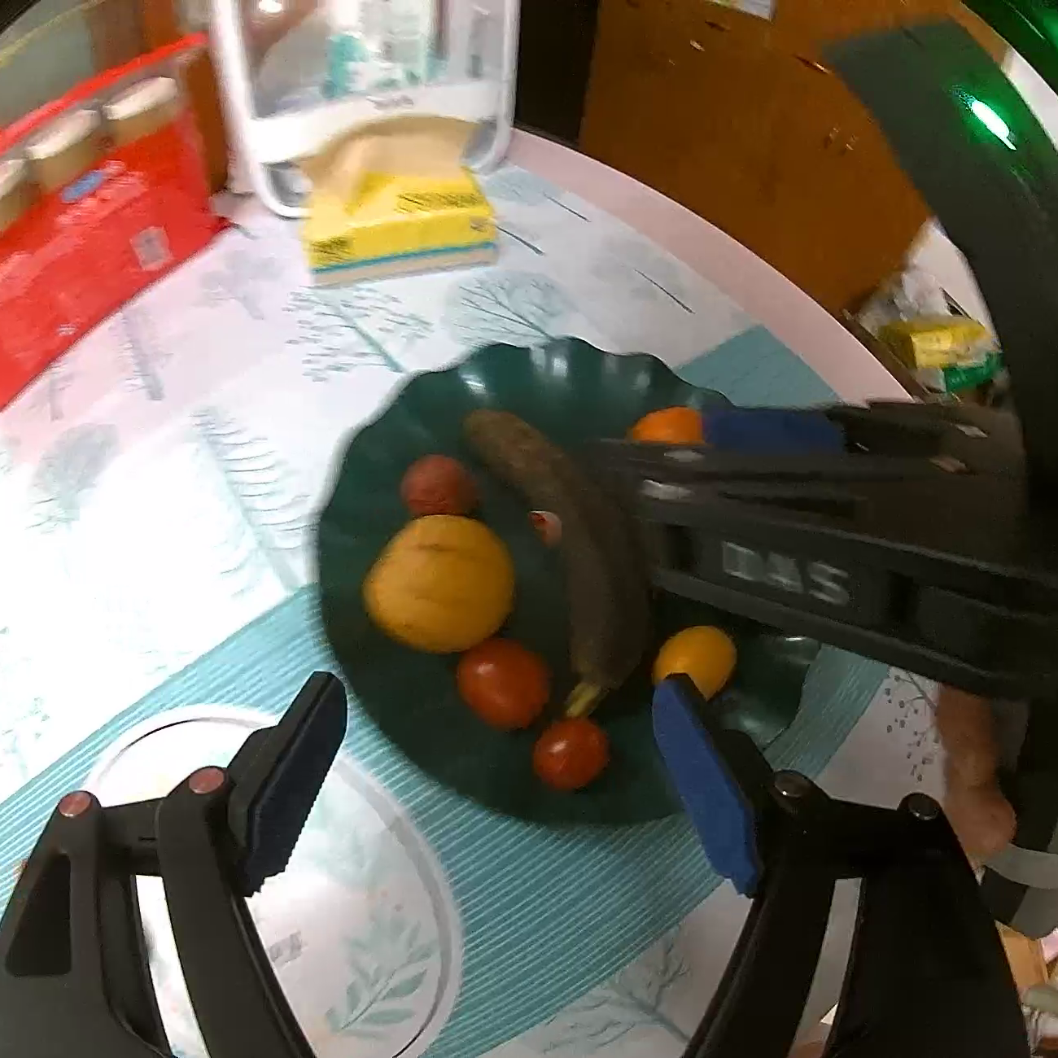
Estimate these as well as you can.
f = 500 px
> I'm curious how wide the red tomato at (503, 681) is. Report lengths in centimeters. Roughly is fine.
4 cm
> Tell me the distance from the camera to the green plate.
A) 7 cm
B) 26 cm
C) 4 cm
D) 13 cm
B
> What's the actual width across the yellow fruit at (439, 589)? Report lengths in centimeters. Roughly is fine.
5 cm
